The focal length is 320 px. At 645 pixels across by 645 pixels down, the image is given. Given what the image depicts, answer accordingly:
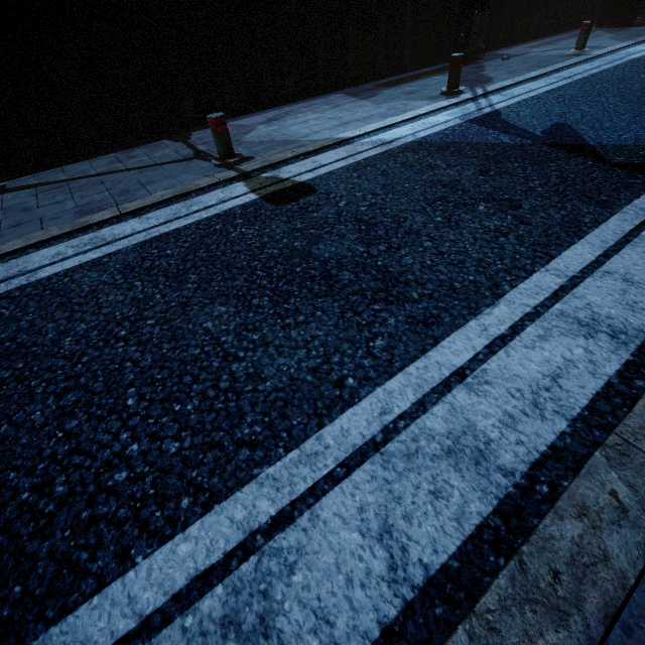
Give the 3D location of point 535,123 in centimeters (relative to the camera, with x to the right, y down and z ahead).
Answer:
(307, -287, 465)

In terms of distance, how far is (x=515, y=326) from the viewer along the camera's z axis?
196 centimetres

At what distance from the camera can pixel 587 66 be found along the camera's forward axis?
7.14 metres

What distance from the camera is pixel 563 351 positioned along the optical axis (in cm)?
179

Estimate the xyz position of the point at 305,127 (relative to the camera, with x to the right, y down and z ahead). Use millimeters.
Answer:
(-295, -3463, 5727)

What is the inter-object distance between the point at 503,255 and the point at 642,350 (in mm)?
1034

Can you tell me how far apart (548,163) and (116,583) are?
4930mm

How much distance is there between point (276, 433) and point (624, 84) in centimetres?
845

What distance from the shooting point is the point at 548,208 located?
2.91 meters

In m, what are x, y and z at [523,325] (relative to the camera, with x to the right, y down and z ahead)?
(1.22, 0.02, 1.96)

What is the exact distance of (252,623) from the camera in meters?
1.11

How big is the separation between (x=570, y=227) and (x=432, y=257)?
1.21 metres

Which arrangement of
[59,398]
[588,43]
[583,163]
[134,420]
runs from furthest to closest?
1. [588,43]
2. [583,163]
3. [59,398]
4. [134,420]

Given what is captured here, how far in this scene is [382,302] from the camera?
7.29ft

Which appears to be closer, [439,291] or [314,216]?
[439,291]

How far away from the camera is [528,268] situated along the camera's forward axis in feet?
7.65

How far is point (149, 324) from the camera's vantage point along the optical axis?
2301 millimetres

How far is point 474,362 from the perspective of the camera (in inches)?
70.7

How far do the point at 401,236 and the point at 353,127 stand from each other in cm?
364

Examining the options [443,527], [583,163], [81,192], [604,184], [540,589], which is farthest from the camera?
[81,192]

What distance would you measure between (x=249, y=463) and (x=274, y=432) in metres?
0.18

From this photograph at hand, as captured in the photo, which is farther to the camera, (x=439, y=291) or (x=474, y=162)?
(x=474, y=162)
